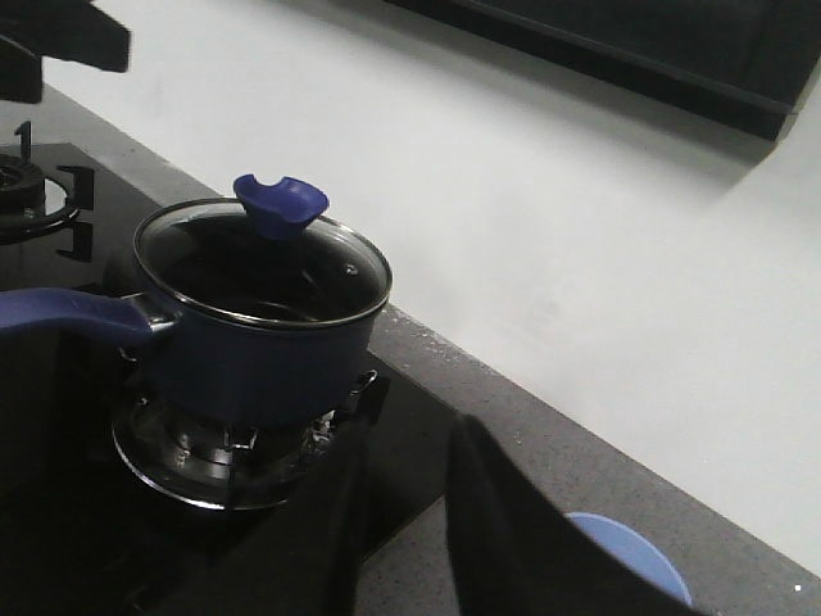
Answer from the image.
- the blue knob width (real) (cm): 4.9
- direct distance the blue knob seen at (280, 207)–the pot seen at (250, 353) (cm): 9.5
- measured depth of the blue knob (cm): 39.6
